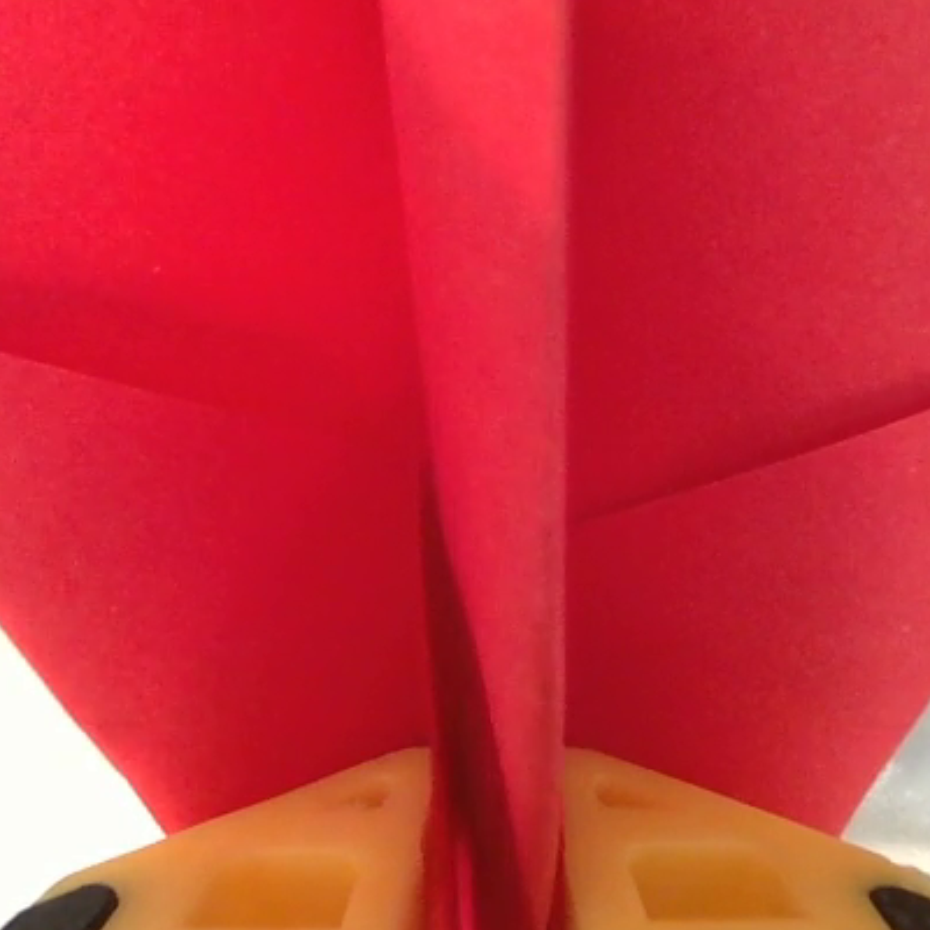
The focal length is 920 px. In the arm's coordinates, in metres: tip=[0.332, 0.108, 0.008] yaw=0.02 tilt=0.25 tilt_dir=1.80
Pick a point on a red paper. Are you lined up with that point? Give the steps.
Red paper: at (694, 235)
Where the gripper would land: (497, 790)
Error right in the image ≈ 0.017 m
Error up in the image ≈ 0.056 m
Image right, in the arm's axes = (cos(yaw), sin(yaw)) = (cos(0.02), sin(0.02)) = (1.000, 0.020)
Image up, in the arm's axes = (-sin(yaw), cos(yaw)) = (-0.020, 1.000)
Move = error right · image right + error up · image up = 0.017 · (1.000, 0.020) + 0.056 · (-0.020, 1.000) = (0.016, 0.056) m
Goal = tip + move = (0.332, 0.108) + (0.016, 0.056) = (0.348, 0.164) m
Length of the move = √(0.016² + 0.056²) = 0.058 m
Lined up (within 0.02 m)? 0.058 ≥ 0.02, so no
